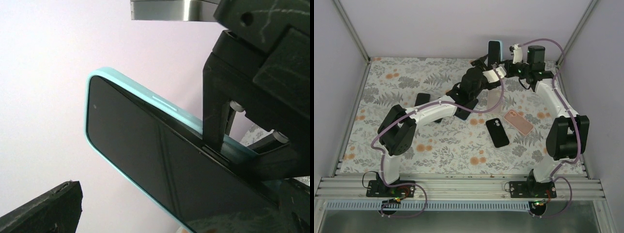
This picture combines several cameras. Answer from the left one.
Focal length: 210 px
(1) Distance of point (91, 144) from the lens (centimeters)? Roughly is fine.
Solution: 17
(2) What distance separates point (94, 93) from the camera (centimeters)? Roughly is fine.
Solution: 15
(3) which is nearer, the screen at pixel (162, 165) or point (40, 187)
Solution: screen at pixel (162, 165)
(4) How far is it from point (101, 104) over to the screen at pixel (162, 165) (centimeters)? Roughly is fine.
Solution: 6
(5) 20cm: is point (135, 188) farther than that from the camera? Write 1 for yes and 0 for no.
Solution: 1
